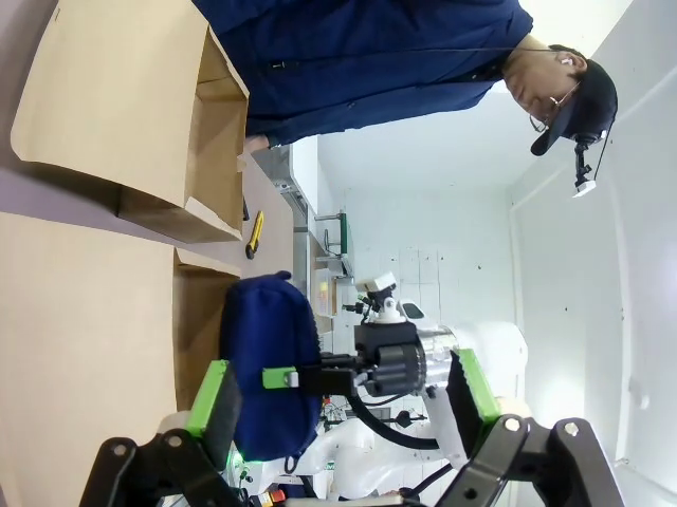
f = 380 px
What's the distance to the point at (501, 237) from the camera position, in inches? Approximately 147.6 in.
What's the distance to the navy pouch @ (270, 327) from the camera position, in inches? Approximately 16.2 in.
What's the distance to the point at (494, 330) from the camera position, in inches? Approximately 18.9 in.
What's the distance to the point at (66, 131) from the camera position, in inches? Approximately 8.4 in.
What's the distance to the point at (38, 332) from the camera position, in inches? Approximately 7.8 in.
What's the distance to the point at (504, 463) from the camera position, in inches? Approximately 3.1 in.
